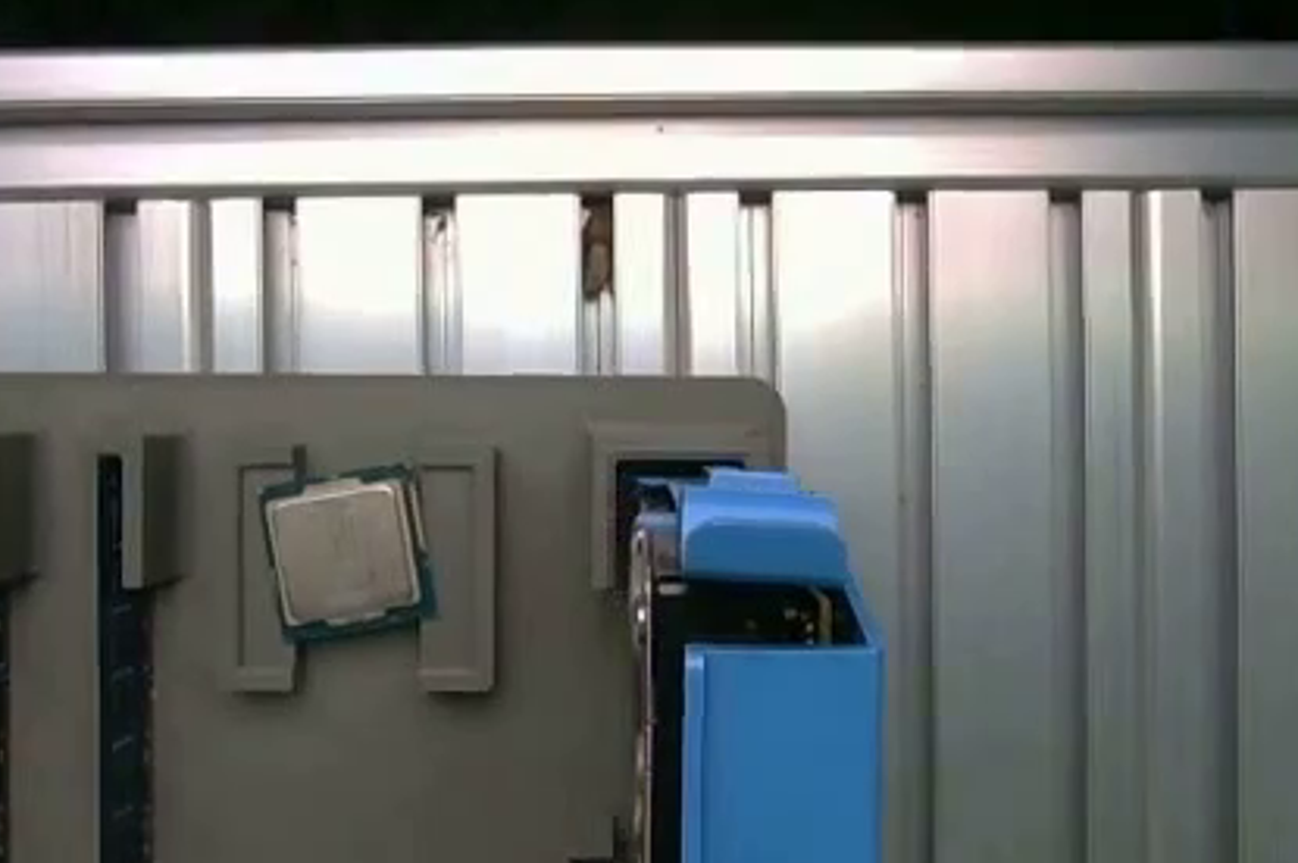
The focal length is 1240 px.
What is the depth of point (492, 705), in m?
0.30
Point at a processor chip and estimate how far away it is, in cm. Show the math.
Pixel: (345, 542)
Opposite edges: (336, 477), (361, 629)
Size in pixels = √((361 - 336)² + (629 - 477)²) = 154 px
Physical size ≈ 3.6 cm
Depth = focal length · physical size / size in pixels = 1240 · 3.6 / 154 = 29.0 cm
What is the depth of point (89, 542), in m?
0.30
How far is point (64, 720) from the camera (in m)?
0.30
